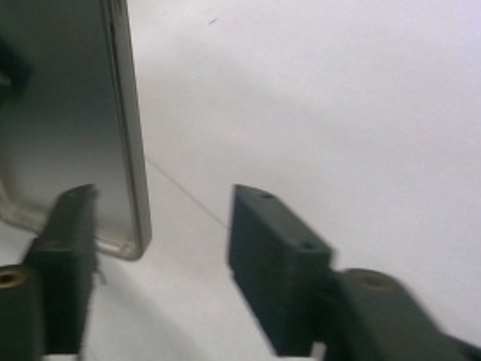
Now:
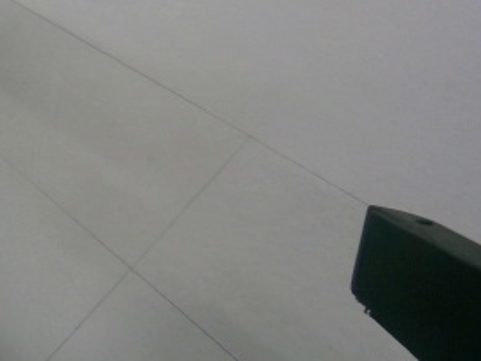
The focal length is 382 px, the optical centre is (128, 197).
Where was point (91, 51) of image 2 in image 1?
[196, 209]
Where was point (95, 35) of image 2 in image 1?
[200, 187]
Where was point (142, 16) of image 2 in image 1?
[258, 169]
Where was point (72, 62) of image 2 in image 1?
[172, 220]
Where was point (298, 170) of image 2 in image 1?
out of view
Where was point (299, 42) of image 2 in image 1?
[468, 243]
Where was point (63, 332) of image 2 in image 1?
out of view
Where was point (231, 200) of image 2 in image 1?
out of view
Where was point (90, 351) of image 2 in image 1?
out of view
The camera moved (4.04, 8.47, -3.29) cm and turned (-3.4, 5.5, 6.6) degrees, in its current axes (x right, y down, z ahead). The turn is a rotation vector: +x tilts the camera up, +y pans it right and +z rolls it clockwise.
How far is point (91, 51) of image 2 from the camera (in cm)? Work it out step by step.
In image 1: (196, 209)
Lens distortion: small
Corrected for the turn = (196, 209) rotated by (3.4, -5.5, -6.6) degrees = (158, 181)
Shift in y = 181 - 51 = 130 px
Pixels from centre = 181 - 197 = -16 px
Depth = (focal length * move down - pixels from centre * move ahead) / shift = (382 * 8.47 - (-16) * (-3.29)) / 130 = (3235.54 - 52.64) / 130 = 3182.9 / 130 = 24.5 cm
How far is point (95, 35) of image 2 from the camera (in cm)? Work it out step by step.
In image 1: (200, 187)
Lens distortion: small
Corrected for the turn = (200, 187) rotated by (3.4, -5.5, -6.6) degrees = (160, 159)
Shift in y = 159 - 35 = 124 px
Pixels from centre = 159 - 197 = -38 px
Depth = (focal length * move down - pixels from centre * move ahead) / shift = (382 * 8.47 - (-38) * (-3.29)) / 124 = (3235.54 - 125.02) / 124 = 3110.52 / 124 = 25.1 cm
